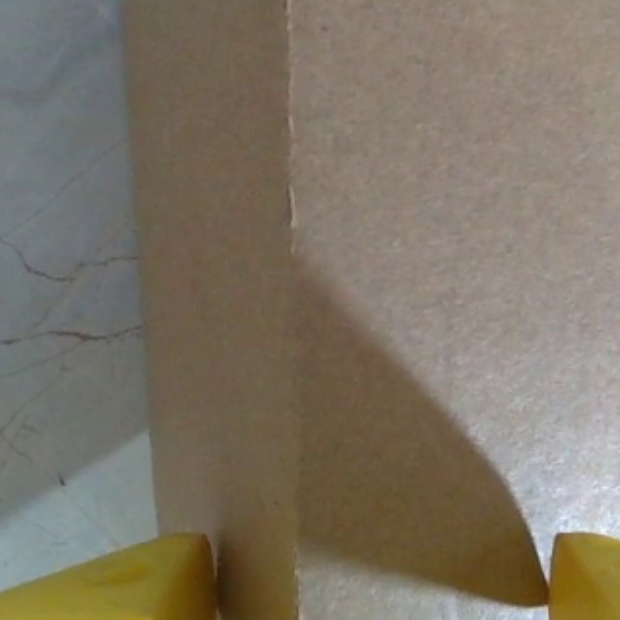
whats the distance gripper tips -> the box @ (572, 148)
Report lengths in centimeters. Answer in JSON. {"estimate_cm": 5.6}
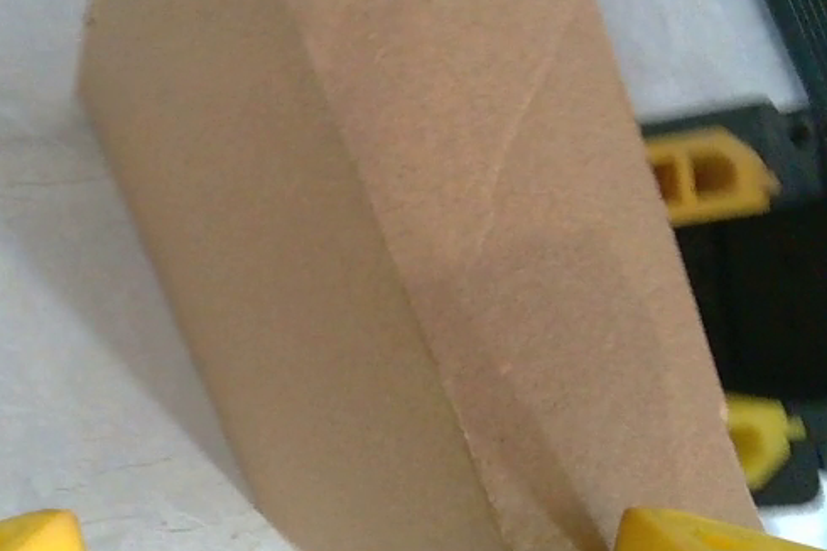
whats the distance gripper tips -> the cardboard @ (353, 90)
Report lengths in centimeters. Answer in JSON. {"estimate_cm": 6.2}
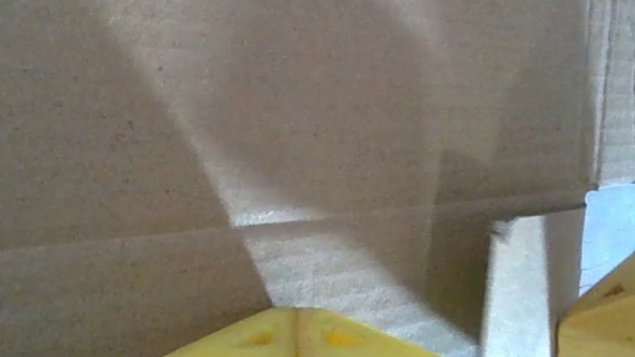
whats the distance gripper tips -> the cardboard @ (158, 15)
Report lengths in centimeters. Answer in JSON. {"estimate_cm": 5.5}
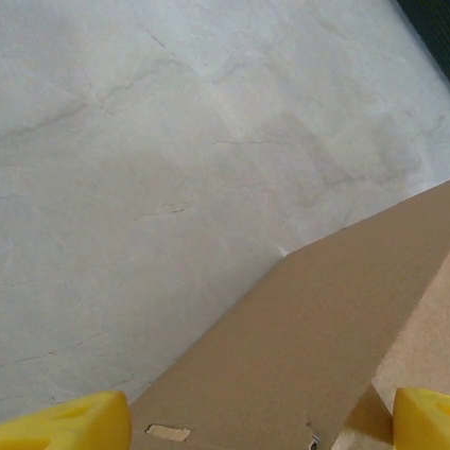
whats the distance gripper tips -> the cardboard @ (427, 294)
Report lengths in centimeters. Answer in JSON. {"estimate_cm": 5.4}
